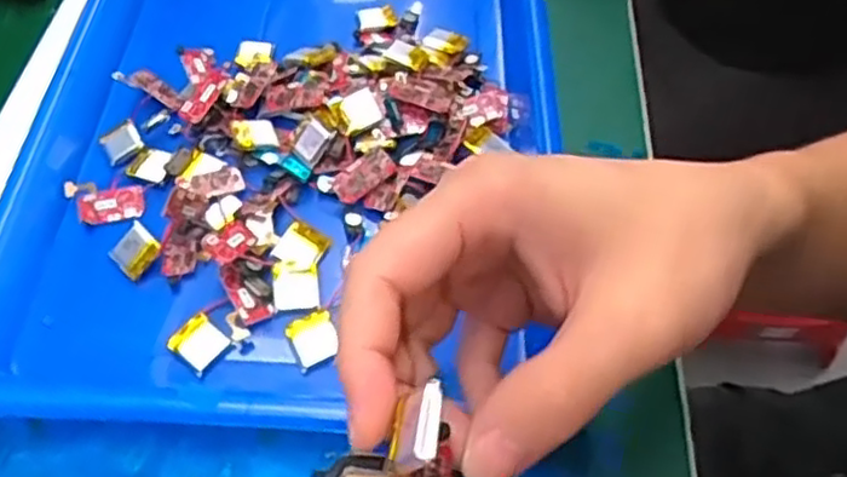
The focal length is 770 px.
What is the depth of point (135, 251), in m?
0.341
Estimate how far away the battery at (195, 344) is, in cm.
31.9
